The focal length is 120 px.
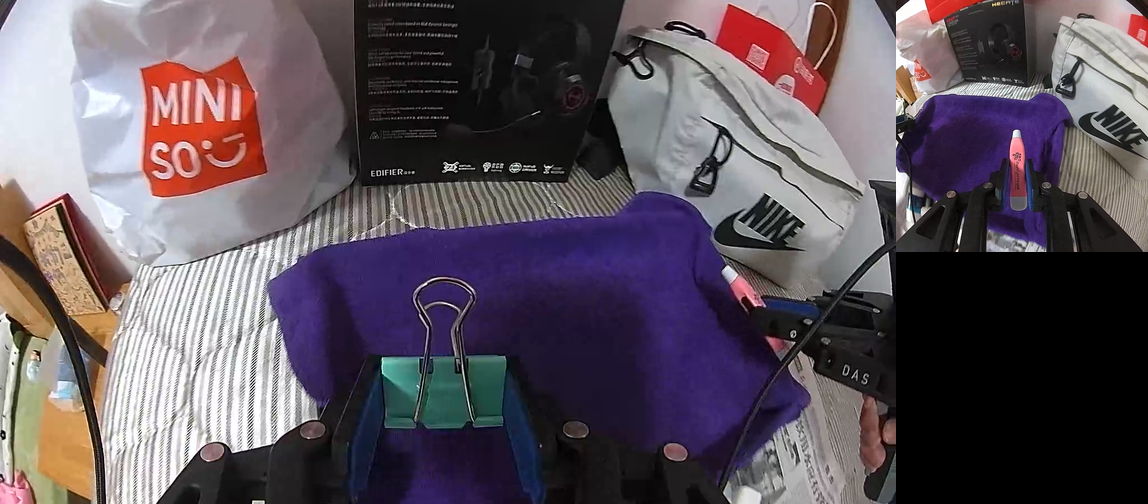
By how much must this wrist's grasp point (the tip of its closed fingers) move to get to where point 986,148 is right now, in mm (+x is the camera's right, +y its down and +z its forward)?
(-59, -4, 71)

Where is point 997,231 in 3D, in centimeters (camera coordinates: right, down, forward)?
(-3.2, 14.5, 11.5)

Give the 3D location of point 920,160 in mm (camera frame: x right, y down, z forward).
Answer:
(-224, 73, 183)

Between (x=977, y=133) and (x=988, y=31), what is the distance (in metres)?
0.22

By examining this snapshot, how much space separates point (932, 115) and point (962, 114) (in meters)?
0.10

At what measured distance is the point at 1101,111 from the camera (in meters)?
0.15

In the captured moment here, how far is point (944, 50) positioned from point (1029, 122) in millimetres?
311

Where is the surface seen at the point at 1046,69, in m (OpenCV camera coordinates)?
(0.074, -0.171, 0.329)

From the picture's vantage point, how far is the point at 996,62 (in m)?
0.26

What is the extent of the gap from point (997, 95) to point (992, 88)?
0.116 ft

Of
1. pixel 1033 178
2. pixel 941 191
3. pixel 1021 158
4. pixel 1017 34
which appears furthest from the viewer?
pixel 1017 34

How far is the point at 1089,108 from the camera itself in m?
0.16

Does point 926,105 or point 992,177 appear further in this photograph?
point 926,105

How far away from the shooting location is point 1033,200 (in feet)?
0.21

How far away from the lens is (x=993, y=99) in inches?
8.91

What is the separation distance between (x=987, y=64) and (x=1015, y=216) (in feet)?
1.07

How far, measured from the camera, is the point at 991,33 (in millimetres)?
196

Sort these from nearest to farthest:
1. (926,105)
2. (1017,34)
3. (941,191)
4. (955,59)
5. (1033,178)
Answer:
(1033,178) → (941,191) → (1017,34) → (926,105) → (955,59)

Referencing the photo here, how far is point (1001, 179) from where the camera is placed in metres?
0.08

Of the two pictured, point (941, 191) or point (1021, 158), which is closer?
point (1021, 158)

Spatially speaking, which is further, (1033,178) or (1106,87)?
(1106,87)

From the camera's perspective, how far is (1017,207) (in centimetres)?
9.3

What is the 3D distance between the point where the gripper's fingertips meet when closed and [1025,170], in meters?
0.02

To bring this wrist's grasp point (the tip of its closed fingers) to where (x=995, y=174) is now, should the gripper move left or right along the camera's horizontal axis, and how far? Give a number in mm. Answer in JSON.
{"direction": "left", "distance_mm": 17}

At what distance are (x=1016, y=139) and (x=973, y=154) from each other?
10.7 centimetres

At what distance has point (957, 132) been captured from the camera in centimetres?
22.2

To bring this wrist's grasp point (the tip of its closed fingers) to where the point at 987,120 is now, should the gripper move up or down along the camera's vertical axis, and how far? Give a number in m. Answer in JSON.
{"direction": "up", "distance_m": 0.055}
